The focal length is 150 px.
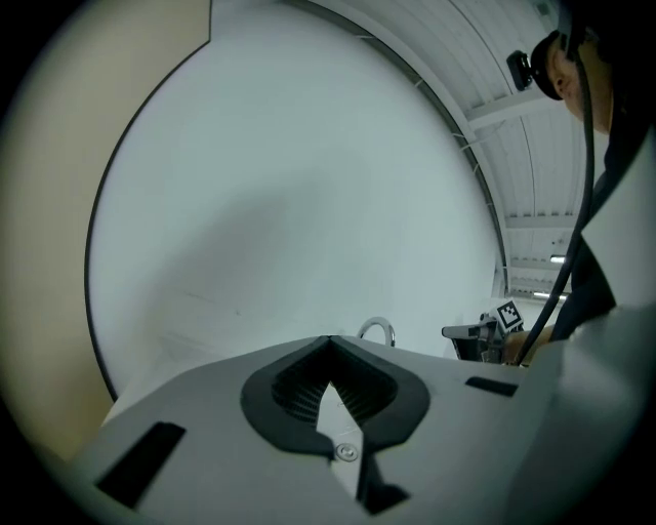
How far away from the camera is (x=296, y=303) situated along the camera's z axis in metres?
0.424

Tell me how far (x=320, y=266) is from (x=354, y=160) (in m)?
0.395

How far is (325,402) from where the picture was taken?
40.7 cm

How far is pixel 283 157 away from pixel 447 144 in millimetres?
1420

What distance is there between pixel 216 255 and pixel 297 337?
31.4cm

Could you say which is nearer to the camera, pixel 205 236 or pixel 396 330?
pixel 205 236

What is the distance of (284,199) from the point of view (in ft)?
1.303

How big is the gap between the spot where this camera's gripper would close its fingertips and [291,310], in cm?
33.7

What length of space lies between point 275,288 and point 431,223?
81.4 cm

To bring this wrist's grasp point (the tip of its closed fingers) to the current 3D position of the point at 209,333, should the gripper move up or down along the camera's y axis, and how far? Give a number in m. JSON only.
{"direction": "down", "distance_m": 0.131}

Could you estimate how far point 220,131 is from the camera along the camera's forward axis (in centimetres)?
29.9

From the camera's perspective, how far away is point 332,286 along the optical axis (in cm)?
47.4

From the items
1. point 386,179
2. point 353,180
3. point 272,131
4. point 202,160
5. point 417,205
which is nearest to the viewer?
point 202,160

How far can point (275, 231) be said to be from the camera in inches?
15.39

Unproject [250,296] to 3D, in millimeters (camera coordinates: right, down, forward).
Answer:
(-200, 91, 367)

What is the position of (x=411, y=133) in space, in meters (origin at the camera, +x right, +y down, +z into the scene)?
(0.466, -0.724, 0.672)

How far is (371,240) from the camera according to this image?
0.539 m

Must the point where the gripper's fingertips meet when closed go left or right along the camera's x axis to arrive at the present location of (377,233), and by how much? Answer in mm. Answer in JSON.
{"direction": "right", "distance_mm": 170}

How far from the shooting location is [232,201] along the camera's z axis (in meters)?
0.336

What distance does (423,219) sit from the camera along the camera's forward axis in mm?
699

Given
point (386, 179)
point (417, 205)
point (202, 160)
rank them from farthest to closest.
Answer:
1. point (417, 205)
2. point (386, 179)
3. point (202, 160)

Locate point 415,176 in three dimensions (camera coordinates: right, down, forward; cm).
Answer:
(43.6, -42.7, 66.9)

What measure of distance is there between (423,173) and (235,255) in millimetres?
951

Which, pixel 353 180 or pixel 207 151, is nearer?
pixel 207 151

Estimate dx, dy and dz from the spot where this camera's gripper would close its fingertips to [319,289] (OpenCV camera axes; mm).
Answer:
(-37, 30, 344)

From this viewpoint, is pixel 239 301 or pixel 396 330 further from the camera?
pixel 396 330

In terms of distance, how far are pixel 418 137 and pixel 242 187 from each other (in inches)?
39.30
